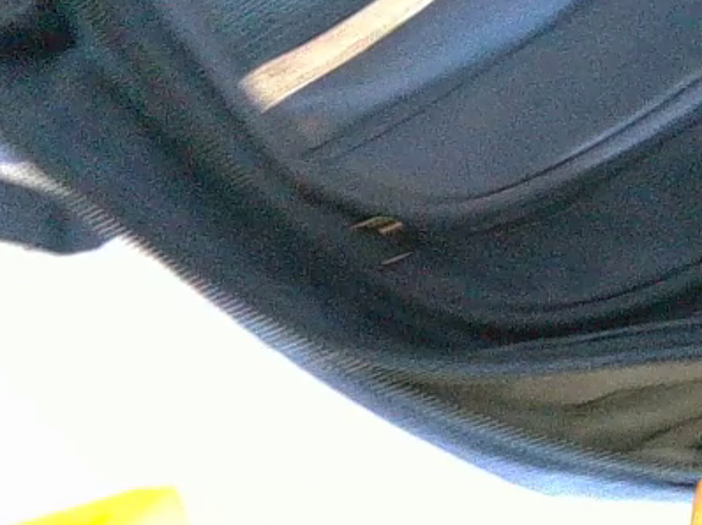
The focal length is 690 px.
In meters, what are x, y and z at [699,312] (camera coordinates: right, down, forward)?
(0.085, 0.012, 0.159)

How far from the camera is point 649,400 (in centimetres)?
16.8

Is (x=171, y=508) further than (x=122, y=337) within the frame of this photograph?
No

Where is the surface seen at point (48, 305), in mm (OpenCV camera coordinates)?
(-108, 16, 262)

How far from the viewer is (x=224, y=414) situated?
24.0 centimetres

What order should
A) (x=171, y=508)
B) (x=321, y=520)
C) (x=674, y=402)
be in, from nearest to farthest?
(x=171, y=508) → (x=674, y=402) → (x=321, y=520)

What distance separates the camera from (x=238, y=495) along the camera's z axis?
23.5 cm

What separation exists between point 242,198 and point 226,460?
104 mm

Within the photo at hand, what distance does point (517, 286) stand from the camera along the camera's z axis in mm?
165

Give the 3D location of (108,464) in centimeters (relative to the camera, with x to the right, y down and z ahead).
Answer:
(-8.3, 7.0, 24.9)

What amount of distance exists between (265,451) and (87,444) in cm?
6.5

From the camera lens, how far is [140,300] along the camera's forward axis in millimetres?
253

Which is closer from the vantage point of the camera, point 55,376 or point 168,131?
point 168,131

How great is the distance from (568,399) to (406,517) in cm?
8.0

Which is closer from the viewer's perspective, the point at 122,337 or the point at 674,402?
the point at 674,402

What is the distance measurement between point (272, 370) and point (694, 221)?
143 millimetres

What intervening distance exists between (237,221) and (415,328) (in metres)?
0.052

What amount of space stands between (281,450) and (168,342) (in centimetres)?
5.5

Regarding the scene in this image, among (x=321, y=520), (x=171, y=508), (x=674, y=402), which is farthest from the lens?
(x=321, y=520)

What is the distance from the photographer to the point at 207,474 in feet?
0.784

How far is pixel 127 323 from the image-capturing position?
0.831 ft

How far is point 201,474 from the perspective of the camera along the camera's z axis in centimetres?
23.9

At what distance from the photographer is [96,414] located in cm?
25.2
